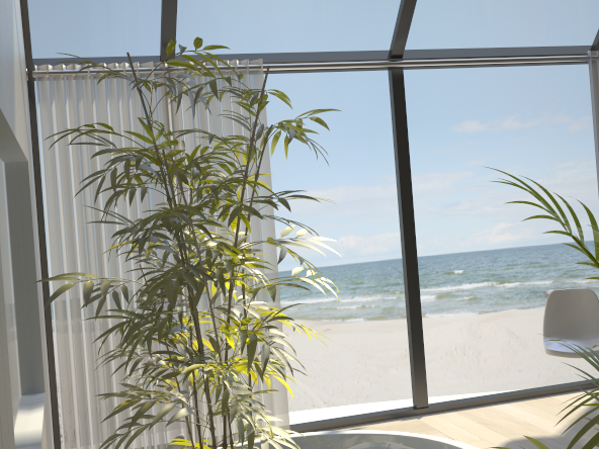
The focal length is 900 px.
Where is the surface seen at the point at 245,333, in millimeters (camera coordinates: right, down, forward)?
(-131, 264, 2195)

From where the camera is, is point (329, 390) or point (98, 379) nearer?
point (98, 379)

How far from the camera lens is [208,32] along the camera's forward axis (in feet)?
50.2

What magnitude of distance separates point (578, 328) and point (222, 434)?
2129 mm

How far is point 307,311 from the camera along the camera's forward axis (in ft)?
51.4

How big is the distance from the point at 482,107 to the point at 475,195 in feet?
5.15

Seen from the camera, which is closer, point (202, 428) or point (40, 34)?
point (202, 428)

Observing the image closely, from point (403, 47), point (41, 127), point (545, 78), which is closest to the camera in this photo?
point (41, 127)

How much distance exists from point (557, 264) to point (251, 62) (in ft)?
39.2

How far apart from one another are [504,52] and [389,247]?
10470 millimetres

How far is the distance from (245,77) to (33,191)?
1.29 metres

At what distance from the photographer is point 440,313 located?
15850mm

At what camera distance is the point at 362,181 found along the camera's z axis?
51.6 feet

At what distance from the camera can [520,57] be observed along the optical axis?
5.43 metres

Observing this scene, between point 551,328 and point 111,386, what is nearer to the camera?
point 111,386

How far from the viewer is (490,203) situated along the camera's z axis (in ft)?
51.8

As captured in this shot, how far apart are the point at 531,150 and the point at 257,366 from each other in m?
14.2

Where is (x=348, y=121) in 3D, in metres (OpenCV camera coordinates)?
(0.87, -1.81, 15.70)

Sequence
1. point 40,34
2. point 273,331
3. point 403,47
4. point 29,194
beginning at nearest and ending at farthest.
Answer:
1. point 273,331
2. point 29,194
3. point 403,47
4. point 40,34

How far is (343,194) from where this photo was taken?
15714 millimetres

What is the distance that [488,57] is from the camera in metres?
5.37

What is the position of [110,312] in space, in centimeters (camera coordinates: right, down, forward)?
(-98, 46, 474)

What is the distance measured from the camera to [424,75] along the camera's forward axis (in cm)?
1573
